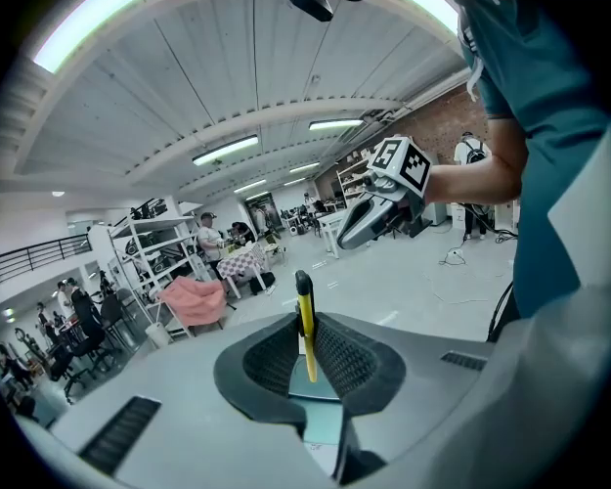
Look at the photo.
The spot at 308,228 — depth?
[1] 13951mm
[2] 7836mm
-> [2]
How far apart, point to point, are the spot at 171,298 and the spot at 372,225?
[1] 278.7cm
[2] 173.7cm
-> [1]
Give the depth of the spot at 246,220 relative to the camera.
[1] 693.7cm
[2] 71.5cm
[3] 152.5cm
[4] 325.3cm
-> [1]
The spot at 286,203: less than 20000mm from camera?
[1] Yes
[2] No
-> [1]
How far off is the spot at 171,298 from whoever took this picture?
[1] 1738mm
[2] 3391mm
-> [1]
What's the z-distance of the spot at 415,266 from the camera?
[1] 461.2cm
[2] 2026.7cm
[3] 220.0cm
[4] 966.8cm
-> [3]
